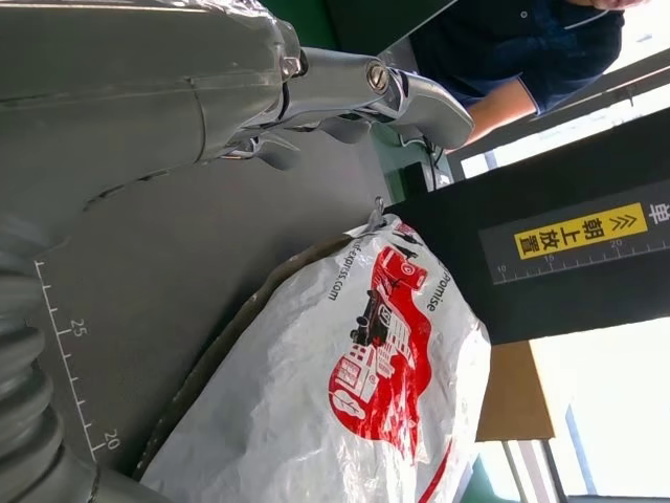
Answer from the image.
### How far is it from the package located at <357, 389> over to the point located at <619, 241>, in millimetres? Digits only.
236

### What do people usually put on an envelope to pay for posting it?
A postage stamp

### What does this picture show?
A silvery robotic hand hovers over a dark surface with ruler markings, beside a white plastic parcel bag with a red printed design, while a person in a dark shirt is partly visible in the background.

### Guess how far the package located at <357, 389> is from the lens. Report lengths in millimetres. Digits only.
211

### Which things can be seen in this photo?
A robotic hand, a white and red plastic parcel bag, a dark surface with ruler markings, a black panel with a yellow label, a brown cardboard-coloured object and part of a person.

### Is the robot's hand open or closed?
Open, with nothing in its grasp

